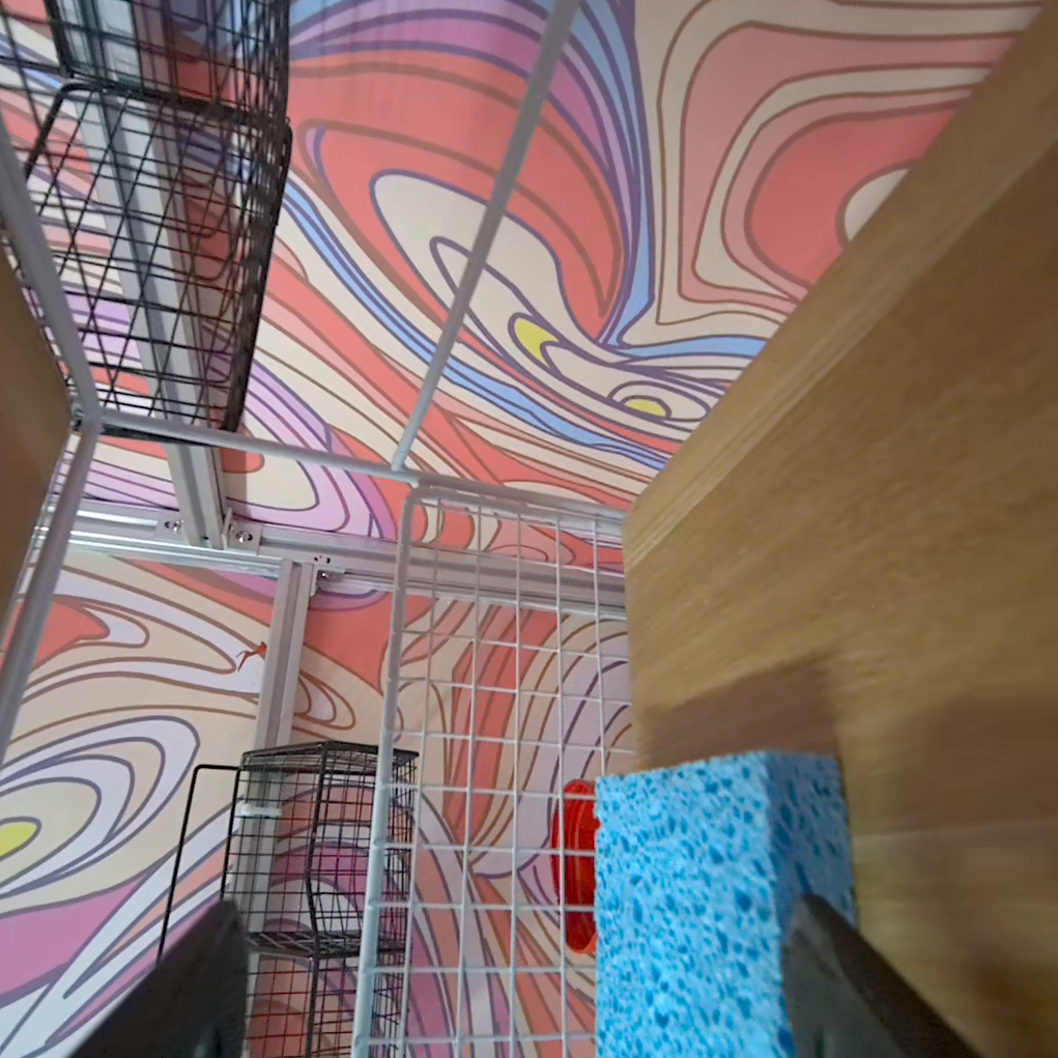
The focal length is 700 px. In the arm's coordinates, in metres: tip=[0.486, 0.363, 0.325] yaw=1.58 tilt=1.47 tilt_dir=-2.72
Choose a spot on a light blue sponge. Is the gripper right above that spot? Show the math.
Light blue sponge: at (721, 835)
Going straight down, the gripper lands at: (862, 954)
Offset right in the image: about -0.010 m
Offset up in the image: about 0.018 m
Image right, in the arm's axes = (cos(yaw), sin(yaw)) = (cos(1.58), sin(1.58)) = (-0.009, 1.000)
Image up, in the arm's axes = (-sin(yaw), cos(yaw)) = (-1.000, -0.009)
Move = offset right * image right + offset up * image up = -0.010 * (-0.009, 1.000) + 0.018 * (-1.000, -0.009) = (-0.018, -0.010) m
Goal = tip + move = (0.486, 0.363) + (-0.018, -0.010) = (0.468, 0.353) m
Distance to move = sqrt((-0.018)^2 + (-0.010)^2) = 0.021 m
Lined up (within 0.02 m)? 0.021 >= 0.02, so no
